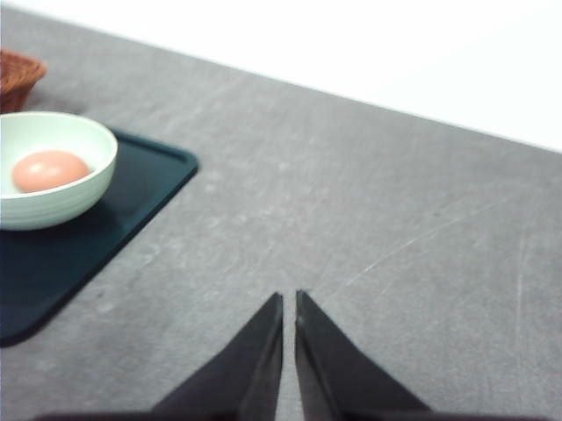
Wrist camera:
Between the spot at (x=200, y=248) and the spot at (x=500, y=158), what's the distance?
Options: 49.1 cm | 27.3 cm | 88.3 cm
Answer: 49.1 cm
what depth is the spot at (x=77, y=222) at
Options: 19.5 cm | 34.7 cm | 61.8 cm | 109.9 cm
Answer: 34.7 cm
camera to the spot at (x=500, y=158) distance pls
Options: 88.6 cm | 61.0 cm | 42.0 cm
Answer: 61.0 cm
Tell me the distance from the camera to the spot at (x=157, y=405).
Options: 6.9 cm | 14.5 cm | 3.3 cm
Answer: 6.9 cm
